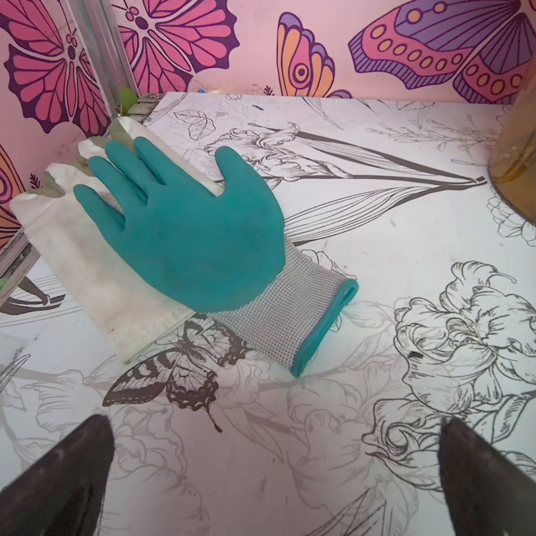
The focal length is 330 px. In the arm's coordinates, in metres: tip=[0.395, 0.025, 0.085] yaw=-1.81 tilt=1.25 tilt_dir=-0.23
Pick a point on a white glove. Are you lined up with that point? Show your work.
White glove: at (84, 264)
Going straight down, the gripper lands at: (282, 494)
Offset right in the picture ≈ -0.131 m
Offset up in the picture ≈ 0.120 m
Picture right, in the arm's axes = (cos(yaw), sin(yaw)) = (cos(-1.81), sin(-1.81)) = (-0.237, -0.972)
Picture up, in the arm's axes = (-sin(yaw), cos(yaw)) = (0.972, -0.237)
Move = offset right · picture right + offset up · picture up = -0.131 · (-0.237, -0.972) + 0.120 · (0.972, -0.237) = (0.148, 0.099) m
Goal = tip + move = (0.395, 0.025) + (0.148, 0.099) = (0.543, 0.124) m
Distance to move = √(0.148² + 0.099²) = 0.178 m
Lined up (within 0.02 m)? 0.178 ≥ 0.02, so no
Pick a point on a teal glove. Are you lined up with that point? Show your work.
Teal glove: at (187, 234)
Going straight down, the gripper lands at: (282, 494)
Offset right in the picture ≈ -0.061 m
Offset up in the picture ≈ 0.132 m
Picture right, in the arm's axes = (cos(yaw), sin(yaw)) = (cos(-1.81), sin(-1.81)) = (-0.237, -0.972)
Picture up, in the arm's axes = (-sin(yaw), cos(yaw)) = (0.972, -0.237)
Move = offset right · picture right + offset up · picture up = -0.061 · (-0.237, -0.972) + 0.132 · (0.972, -0.237) = (0.143, 0.028) m
Goal = tip + move = (0.395, 0.025) + (0.143, 0.028) = (0.538, 0.053) m
Distance to move = √(0.143² + 0.028²) = 0.146 m
Lined up (within 0.02 m)? 0.146 ≥ 0.02, so no
